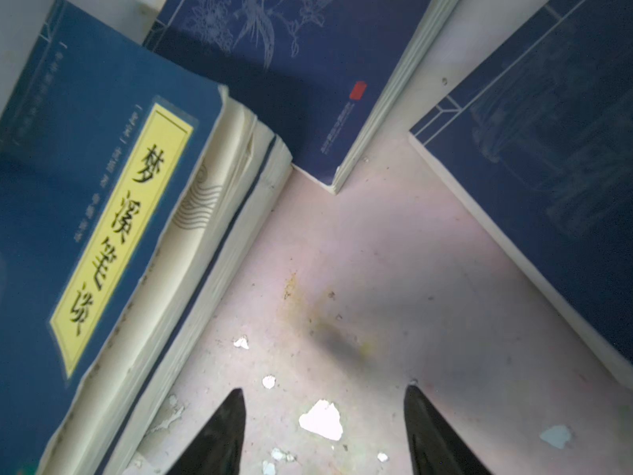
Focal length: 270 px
### Tell me how far into the scene the yellow-brown stain located at (296, 296) sits, measured from the camera.
Around 5.3 in

### Please report the distance between the lens and the spot at (368, 173).
Around 5.2 in

### Give me the depth of the spot at (206, 162).
Around 3.5 in

### Between the spot at (302, 59) and the spot at (192, 210), what's closest to the camera?
The spot at (192, 210)

### How far does the spot at (273, 137) sit from the yellow-brown stain located at (296, 296)?
Around 2.8 in

### Determine the distance from the spot at (626, 272) to the spot at (192, 210).
Around 6.3 in

### Looking at this photo, is the spot at (273, 137) or the spot at (285, 175) farther from where the picture was taken?
The spot at (285, 175)

